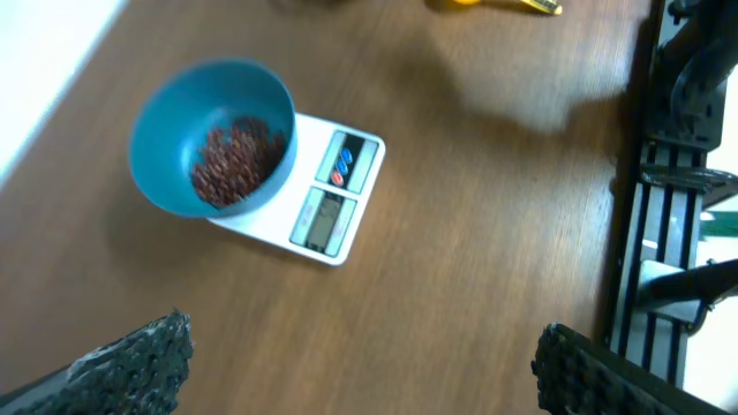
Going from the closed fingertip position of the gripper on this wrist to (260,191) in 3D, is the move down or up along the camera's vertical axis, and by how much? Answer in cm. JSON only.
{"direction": "up", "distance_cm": 4.8}

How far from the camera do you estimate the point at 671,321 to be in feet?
1.09

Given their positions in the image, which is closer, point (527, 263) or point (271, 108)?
point (527, 263)

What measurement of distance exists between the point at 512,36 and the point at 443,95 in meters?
0.12

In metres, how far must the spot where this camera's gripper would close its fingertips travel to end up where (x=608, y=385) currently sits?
0.05

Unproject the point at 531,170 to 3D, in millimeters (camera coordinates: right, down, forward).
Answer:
(178, -42, 414)

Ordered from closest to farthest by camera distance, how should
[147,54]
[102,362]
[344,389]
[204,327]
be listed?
1. [102,362]
2. [344,389]
3. [204,327]
4. [147,54]

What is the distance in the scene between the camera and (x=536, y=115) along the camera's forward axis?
1.425 feet

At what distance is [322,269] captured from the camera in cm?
40.5

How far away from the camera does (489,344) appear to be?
361 millimetres

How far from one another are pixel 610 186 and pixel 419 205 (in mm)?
205

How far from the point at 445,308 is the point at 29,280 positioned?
19.26 inches

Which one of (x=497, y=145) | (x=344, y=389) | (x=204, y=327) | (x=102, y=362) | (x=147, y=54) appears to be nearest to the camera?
(x=102, y=362)

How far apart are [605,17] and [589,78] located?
97mm

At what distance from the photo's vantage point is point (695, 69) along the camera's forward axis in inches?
14.36

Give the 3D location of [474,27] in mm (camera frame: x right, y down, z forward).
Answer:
(136, -237, 486)

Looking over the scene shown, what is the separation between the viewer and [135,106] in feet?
1.68

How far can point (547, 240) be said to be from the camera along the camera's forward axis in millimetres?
387

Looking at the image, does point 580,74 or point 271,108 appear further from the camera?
point 580,74

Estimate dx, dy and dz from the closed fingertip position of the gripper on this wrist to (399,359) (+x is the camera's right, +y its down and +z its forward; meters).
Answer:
(0.030, 0.114, 0.271)

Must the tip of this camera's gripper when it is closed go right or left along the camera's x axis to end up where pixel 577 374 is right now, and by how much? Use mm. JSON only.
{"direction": "right", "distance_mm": 47}

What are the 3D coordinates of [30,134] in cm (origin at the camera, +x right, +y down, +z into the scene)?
(-47.2, -10.3, 51.5)

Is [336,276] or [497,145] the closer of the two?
[336,276]

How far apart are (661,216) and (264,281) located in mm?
413

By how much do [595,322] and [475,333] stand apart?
115mm

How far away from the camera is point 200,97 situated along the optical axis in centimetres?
40.8

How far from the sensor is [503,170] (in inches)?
16.44
